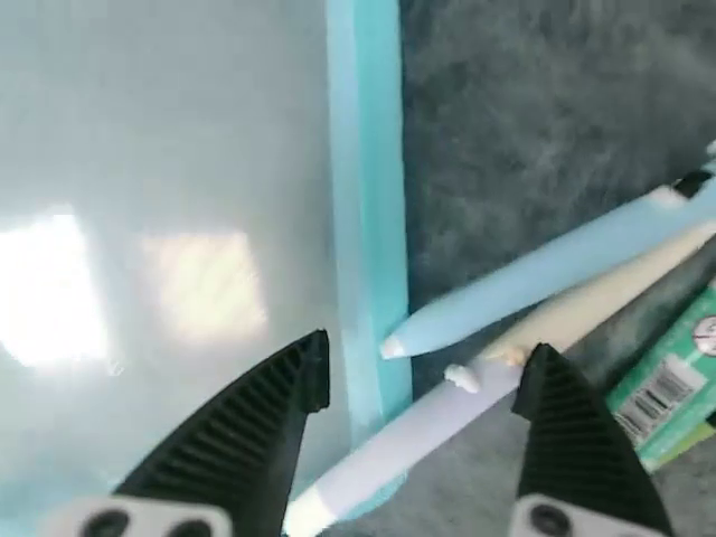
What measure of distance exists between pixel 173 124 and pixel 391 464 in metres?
0.104

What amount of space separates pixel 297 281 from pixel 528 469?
0.077 meters

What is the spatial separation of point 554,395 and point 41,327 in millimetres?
140

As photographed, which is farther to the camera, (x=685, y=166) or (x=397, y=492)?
(x=397, y=492)

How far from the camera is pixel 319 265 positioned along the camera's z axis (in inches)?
5.40

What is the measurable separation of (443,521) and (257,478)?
107 millimetres

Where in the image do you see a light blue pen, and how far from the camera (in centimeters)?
(537,281), 12.4 centimeters

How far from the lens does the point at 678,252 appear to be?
0.121m

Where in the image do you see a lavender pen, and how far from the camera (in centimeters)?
(414, 437), 13.4 centimeters

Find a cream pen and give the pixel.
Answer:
[604,295]

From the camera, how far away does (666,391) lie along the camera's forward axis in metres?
0.135

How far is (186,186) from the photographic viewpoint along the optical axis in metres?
0.131

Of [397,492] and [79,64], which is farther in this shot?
[397,492]

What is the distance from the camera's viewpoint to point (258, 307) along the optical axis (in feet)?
0.467

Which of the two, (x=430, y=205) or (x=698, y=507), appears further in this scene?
(x=698, y=507)

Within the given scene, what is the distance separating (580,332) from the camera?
0.128m

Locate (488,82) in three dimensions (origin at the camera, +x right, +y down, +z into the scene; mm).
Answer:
(29, -45, 121)

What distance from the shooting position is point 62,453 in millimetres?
164

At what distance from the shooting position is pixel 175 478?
83 mm

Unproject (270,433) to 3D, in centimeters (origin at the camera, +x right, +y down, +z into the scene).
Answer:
(-1.9, 3.1, 9.6)
